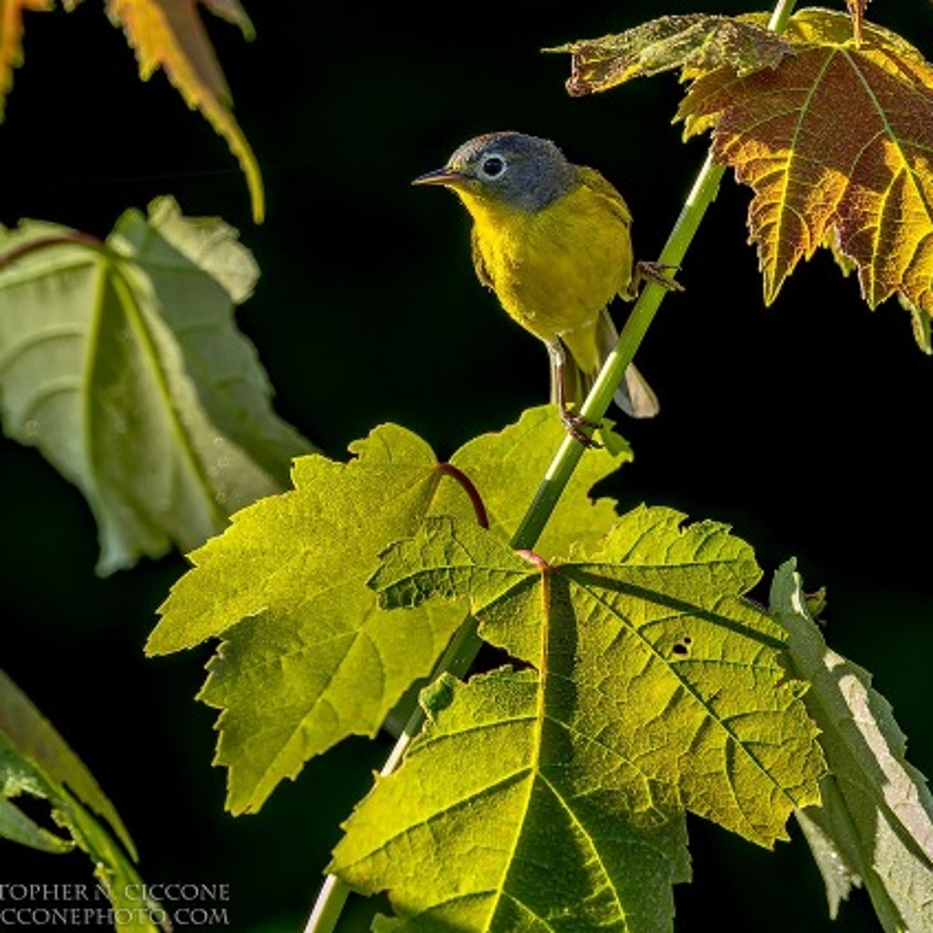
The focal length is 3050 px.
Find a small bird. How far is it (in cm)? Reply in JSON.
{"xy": [553, 258], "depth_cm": 79.2}
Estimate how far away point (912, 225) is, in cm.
53.8
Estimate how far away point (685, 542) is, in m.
0.539
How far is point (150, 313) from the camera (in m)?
0.704
